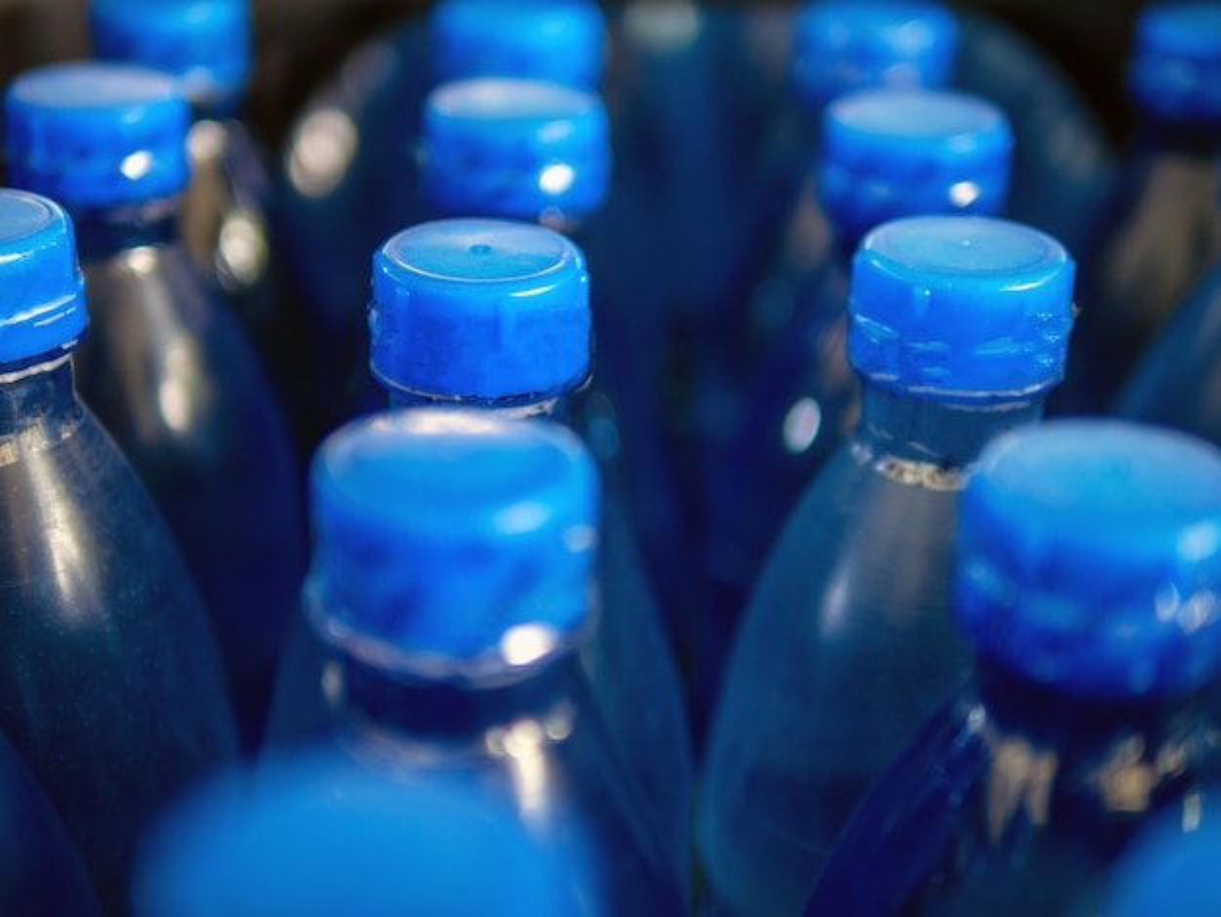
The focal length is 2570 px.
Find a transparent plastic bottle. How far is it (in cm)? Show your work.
Location: (519, 365)
Opposite edges: (443, 225), (683, 875)
Apparent size = √((683 - 443)² + (875 - 225)²) = 693 px
Real size ≈ 9.0 cm
Distance from the camera = focal length × real size / apparent size = 2570 × 9.0 / 693 = 33.4 cm
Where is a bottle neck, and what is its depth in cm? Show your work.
Location: (933, 432)
Opposite edges: (855, 438), (1040, 416)
Apparent size = √((1040 - 855)² + (438 - 416)²) = 186 px
Real size ≈ 2.6 cm
Distance from the camera = focal length × real size / apparent size = 2570 × 2.6 / 186 = 35.9 cm
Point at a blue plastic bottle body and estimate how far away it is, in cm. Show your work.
Location: (199, 441)
Opposite edges: (86, 215), (262, 722)
Apparent size = √((262 - 86)² + (722 - 215)²) = 537 px
Real size ≈ 8.8 cm
Distance from the camera = focal length × real size / apparent size = 2570 × 8.8 / 537 = 42.1 cm
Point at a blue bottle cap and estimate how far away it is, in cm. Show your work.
Location: (451, 537)
Opposite edges: (315, 543), (595, 529)
Apparent size = √((595 - 315)² + (543 - 529)²) = 280 px
Real size ≈ 3.0 cm
Distance from the camera = focal length × real size / apparent size = 2570 × 3.0 / 280 = 27.5 cm
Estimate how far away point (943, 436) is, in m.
0.354
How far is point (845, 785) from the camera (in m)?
0.368
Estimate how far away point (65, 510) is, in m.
0.353
